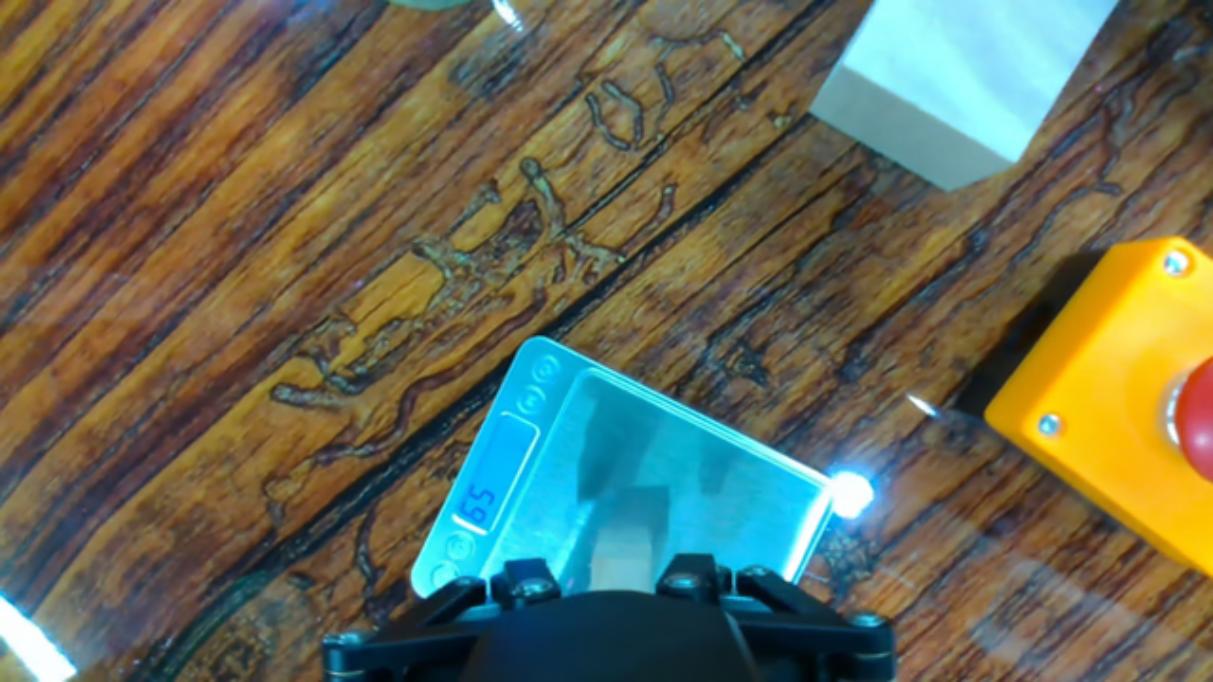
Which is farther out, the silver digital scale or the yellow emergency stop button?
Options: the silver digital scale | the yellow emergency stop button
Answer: the silver digital scale
